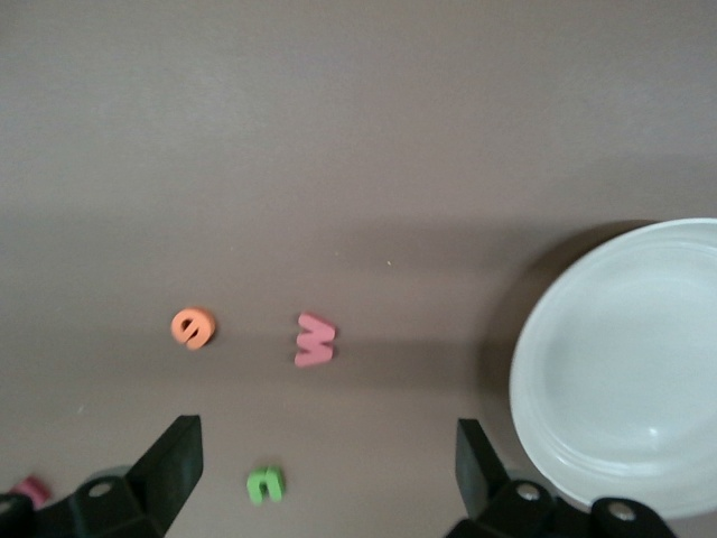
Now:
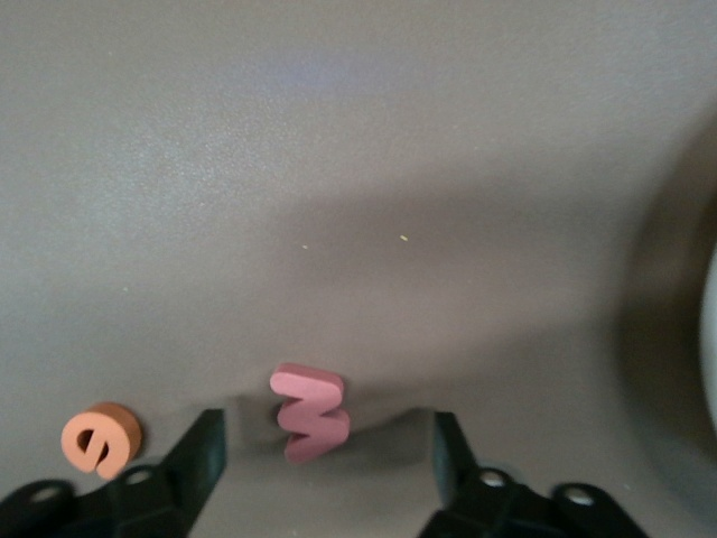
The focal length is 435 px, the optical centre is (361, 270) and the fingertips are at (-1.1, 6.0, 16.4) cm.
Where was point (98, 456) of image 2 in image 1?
[189, 335]
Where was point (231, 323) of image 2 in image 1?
[284, 281]
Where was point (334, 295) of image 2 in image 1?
[344, 282]
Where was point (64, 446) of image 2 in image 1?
[172, 325]
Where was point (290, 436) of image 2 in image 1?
[299, 351]
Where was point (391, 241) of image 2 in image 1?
[383, 262]
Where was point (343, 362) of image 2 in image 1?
[339, 318]
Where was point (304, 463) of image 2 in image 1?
[302, 367]
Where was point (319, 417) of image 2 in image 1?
[319, 343]
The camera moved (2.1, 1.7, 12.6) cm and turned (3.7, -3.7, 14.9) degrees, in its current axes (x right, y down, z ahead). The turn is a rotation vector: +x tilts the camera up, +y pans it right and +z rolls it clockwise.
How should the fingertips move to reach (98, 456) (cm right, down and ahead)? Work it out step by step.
Match in image 1: (189, 335)
Lens distortion: small
With the camera's turn undone = (189, 335) rotated by (-3.7, 3.7, -14.9) degrees = (244, 400)
Parallax in x = 244 − 98 = 146 px
Pixels from centre = 244 − 361 = -117 px
Depth = (focal length × move right − pixels from centre × move ahead) ÷ parallax = (435 × 2.1 − (-117) × 12.6) ÷ 146 = (913.5 − (-1474.2)) ÷ 146 = 2387.7 ÷ 146 = 16.4 cm
Right of the camera ≈ -10.1 cm
Down from the camera ≈ 7.1 cm
From the fingertips = (right, down, depth) − fingertips = (-10.1, 7.1, 16.4) − (-1.1, 6.0, 16.4) = (-9.0, 1.1, 0.0) cm
Between the fingers? no
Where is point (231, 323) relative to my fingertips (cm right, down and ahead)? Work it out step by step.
Match in image 1: (284, 281)
Lens distortion: small
With the camera's turn undone = (284, 281) rotated by (-3.7, 3.7, -14.9) degrees = (321, 324)
Parallax in x = 321 − 231 = 90 px
Pixels from centre = 321 − 361 = -40 px
Depth = (focal length × move right − pixels from centre × move ahead) ÷ parallax = (435 × 2.1 − (-40) × 12.6) ÷ 90 = (913.5 − (-504)) ÷ 90 = 1417.5 ÷ 90 = 15.8 cm
Right of the camera = (x − centre x) × depth ÷ focal length = (231 − 361) × 15.8 ÷ 435 = -4.7 cm
Down from the camera = (y − centre y) × depth ÷ focal length = (323 − 270) × 15.8 ÷ 435 = 1.9 cm
From the fingertips = (right, down, depth) − fingertips = (-4.7, 1.9, 15.8) − (-1.1, 6.0, 16.4) = (-3.6, -4.1, -0.6) cm
Between the fingers? no
